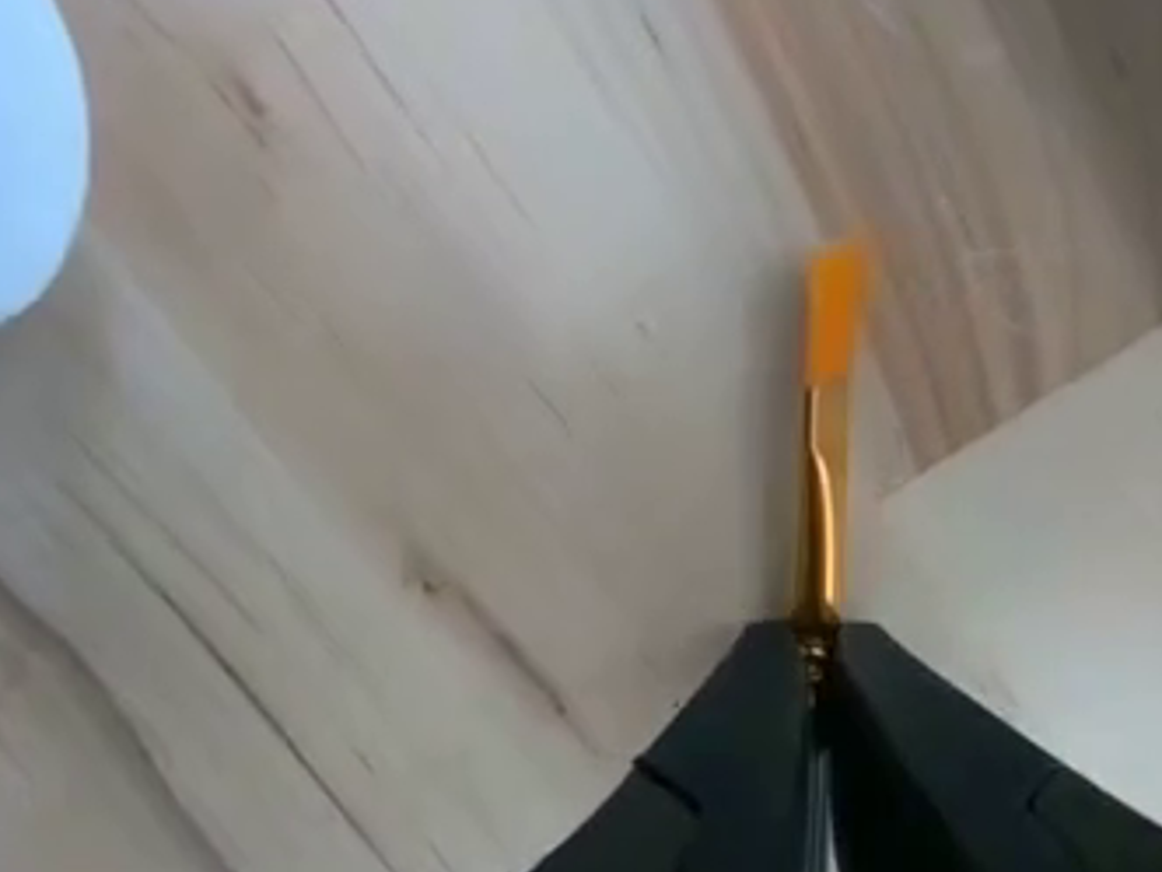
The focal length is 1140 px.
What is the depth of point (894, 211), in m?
0.098
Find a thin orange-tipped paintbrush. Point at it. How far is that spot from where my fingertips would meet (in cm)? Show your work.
Where the fingertips would meet: pixel (840, 679), depth ≈ 10.9 cm
Thin orange-tipped paintbrush: pixel (820, 443), depth ≈ 10.3 cm
Ahead = object depth − fingertip depth = 10.3 − 10.9 = -0.6 cm
Right of the fingertips ≈ -0.2 cm
Down from the fingertips ≈ -2.2 cm
Straight-line distance = √(ahead² + right² + down²) = √((-0.6)² + (-0.2)² + (-2.2)²) = 2.3 cm
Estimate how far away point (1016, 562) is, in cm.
10.6
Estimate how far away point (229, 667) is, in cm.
11.2
